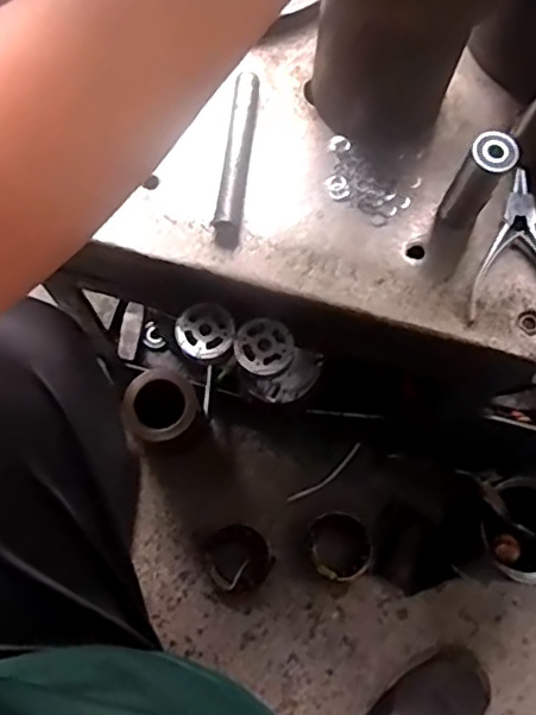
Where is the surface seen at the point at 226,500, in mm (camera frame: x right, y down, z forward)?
(-56, 190, 910)

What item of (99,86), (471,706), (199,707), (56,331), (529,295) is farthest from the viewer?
(471,706)

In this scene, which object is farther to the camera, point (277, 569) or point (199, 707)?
point (277, 569)

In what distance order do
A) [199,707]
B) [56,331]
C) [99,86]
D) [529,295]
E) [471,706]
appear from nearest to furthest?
[99,86]
[199,707]
[56,331]
[529,295]
[471,706]

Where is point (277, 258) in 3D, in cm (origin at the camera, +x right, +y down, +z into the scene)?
(0.8, -8.0, 54.2)

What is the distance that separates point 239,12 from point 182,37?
3.6cm

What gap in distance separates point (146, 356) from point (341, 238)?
1.568 ft

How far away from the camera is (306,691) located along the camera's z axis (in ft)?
2.81

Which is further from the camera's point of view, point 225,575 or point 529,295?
point 225,575

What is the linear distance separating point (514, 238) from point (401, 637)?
0.57 m

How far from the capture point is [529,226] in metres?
0.54

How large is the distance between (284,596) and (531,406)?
409 mm

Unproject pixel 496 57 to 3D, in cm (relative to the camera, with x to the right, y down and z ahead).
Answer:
(19.8, -26.1, 58.1)

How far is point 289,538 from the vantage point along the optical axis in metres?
0.91

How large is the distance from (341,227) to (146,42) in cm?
29.4

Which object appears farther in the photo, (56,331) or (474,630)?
(474,630)

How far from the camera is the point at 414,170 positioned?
1.843 ft

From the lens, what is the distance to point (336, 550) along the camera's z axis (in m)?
0.87

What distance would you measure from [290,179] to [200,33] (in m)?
0.52

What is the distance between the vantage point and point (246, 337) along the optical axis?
1.901 ft

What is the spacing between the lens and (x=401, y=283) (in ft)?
1.75

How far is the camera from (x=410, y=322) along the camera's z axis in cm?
52.5

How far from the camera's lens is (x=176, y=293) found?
0.66 meters
